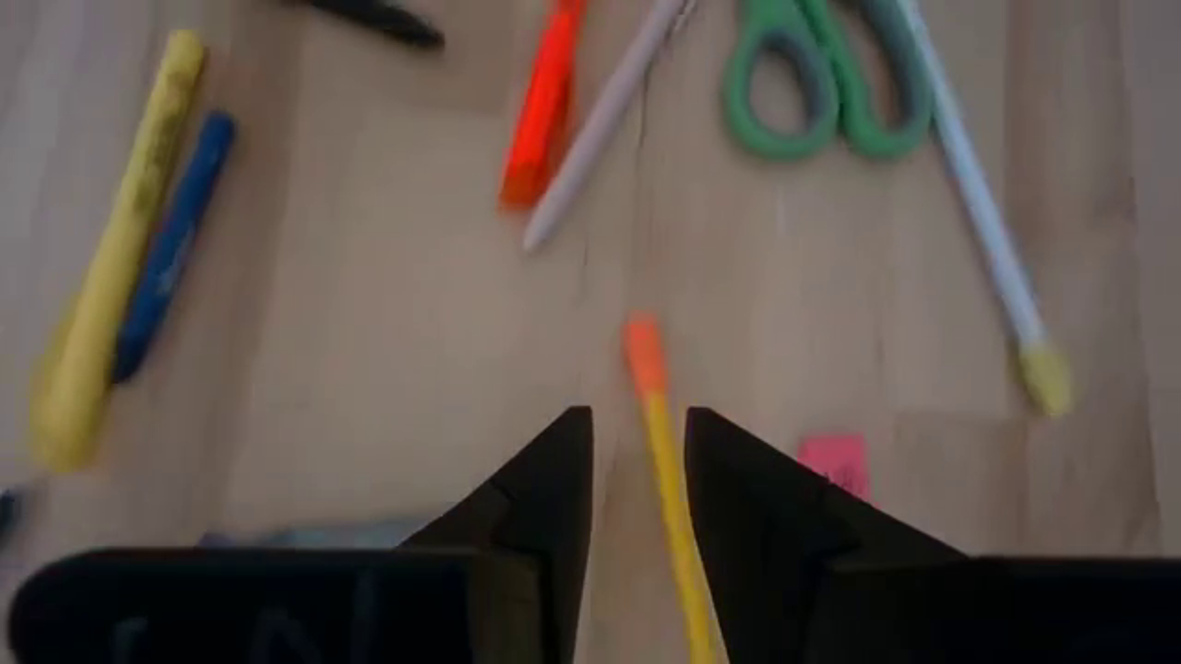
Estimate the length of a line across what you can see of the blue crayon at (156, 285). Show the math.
Actual size ≈ 8.8 cm
Edges: (118, 382), (224, 113)
Apparent size = √((224 - 118)² + (382 - 113)²) = 289 px
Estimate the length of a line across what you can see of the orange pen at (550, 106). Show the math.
Actual size ≈ 1.7 cm
Edges: (524, 100), (573, 112)
Apparent size = √((573 - 524)² + (112 - 100)²) = 50 px
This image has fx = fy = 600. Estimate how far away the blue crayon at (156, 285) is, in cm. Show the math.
Distance = focal length × actual size / apparent size = 600 × 8.8 / 289 = 18.3 cm
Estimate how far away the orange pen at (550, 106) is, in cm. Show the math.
Distance = focal length × actual size / apparent size = 600 × 1.7 / 50 = 20.4 cm
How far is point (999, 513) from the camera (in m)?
0.194
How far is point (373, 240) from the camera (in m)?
0.190
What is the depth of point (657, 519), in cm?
18.4
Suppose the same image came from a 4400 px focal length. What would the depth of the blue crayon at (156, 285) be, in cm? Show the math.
Distance = focal length × actual size / apparent size = 4400 × 8.8 / 289 = 134.0 cm
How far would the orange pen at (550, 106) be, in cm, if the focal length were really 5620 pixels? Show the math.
Distance = focal length × actual size / apparent size = 5620 × 1.7 / 50 = 191.1 cm
